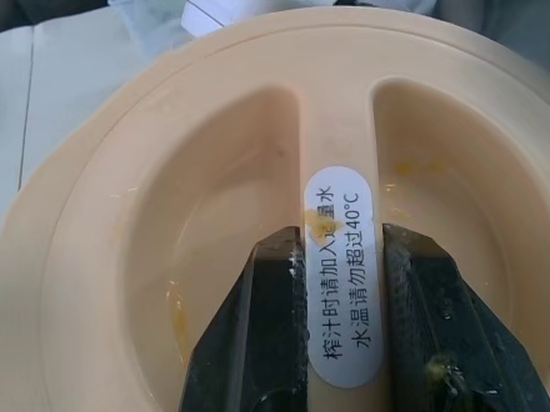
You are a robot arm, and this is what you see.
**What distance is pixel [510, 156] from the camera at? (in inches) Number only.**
4.2

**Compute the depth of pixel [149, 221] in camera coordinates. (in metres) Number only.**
0.109

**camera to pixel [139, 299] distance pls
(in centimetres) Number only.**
10.3

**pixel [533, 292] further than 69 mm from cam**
yes

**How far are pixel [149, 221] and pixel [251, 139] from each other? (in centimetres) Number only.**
3.2

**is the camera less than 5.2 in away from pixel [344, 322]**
yes

